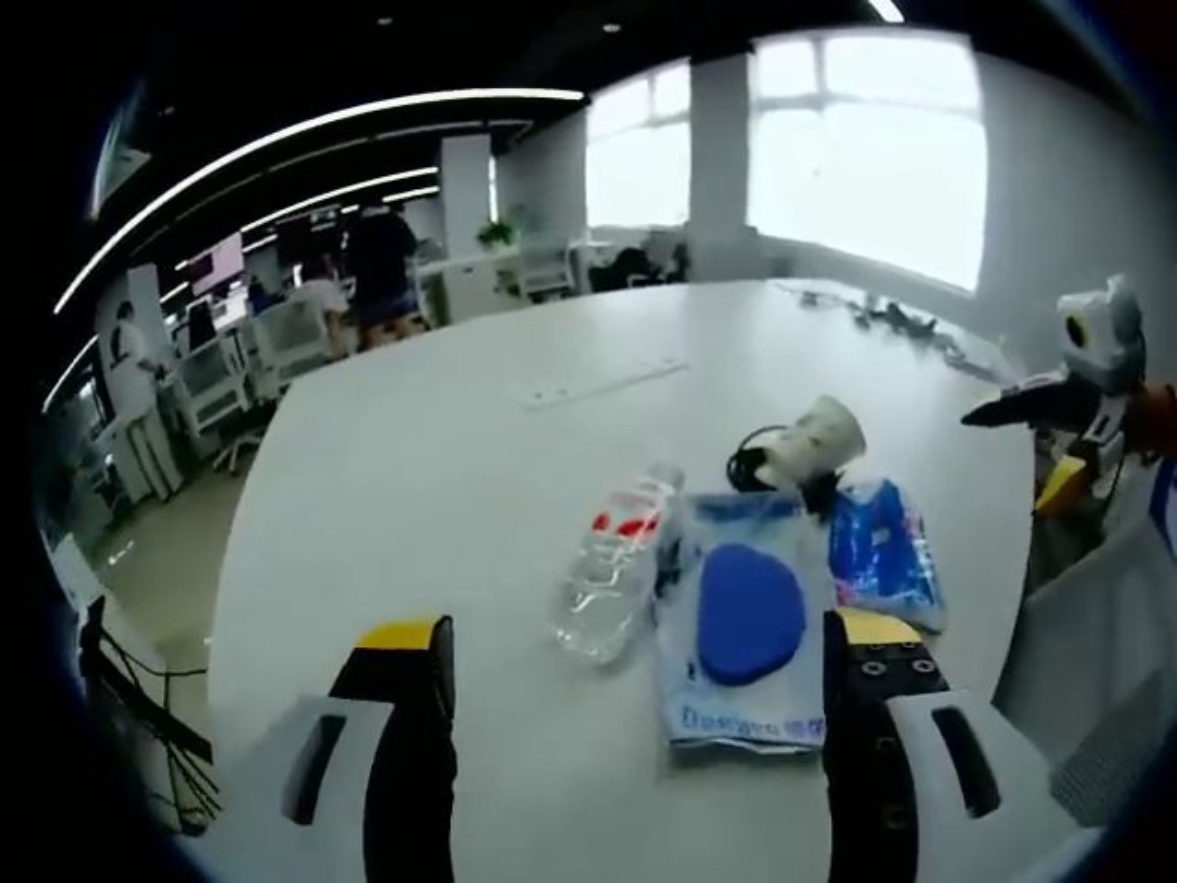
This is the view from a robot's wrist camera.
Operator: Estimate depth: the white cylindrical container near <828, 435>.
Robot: 31.8 cm
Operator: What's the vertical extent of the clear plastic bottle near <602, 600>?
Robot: 5.6 cm
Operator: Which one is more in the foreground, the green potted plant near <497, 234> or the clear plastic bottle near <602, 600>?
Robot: the clear plastic bottle
